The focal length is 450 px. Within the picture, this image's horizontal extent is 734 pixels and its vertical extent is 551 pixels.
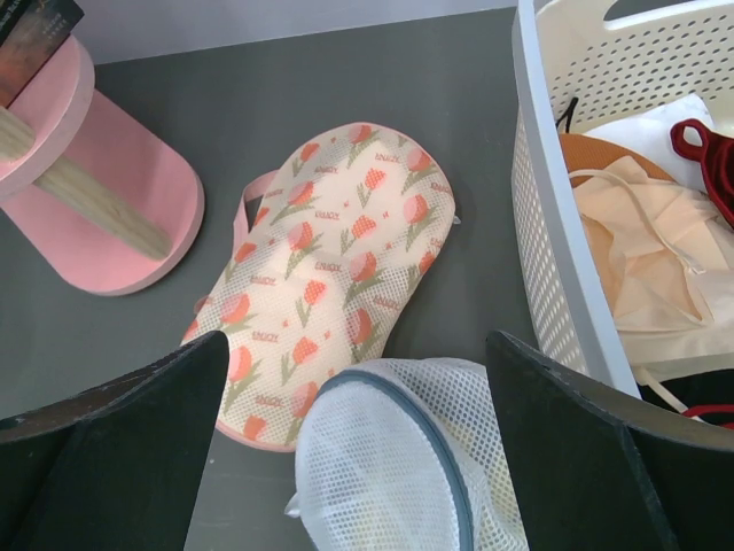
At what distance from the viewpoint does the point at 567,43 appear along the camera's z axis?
0.330 meters

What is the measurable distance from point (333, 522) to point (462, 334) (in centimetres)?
18.5

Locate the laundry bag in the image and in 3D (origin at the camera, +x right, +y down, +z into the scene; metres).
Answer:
(390, 459), at (0.016, 0.122, 0.303)

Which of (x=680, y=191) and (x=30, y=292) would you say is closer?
(x=680, y=191)

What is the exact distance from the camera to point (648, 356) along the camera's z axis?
10.72 inches

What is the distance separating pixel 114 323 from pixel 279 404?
227 millimetres

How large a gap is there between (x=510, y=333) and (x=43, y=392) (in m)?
0.467

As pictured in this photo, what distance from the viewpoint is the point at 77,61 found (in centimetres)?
33.1

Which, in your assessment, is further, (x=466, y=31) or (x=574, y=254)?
(x=466, y=31)

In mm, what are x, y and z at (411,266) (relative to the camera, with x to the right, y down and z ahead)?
(38, -11, 390)

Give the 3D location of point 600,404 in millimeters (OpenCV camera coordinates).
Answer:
(46, 24, 87)

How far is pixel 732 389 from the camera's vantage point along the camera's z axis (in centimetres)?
26.3

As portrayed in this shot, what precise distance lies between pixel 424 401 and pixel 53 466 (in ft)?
0.887

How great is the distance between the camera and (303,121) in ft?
1.718

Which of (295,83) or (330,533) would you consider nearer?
(330,533)

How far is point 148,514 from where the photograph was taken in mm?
93

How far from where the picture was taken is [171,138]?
54.7 cm

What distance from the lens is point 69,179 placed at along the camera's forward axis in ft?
1.119
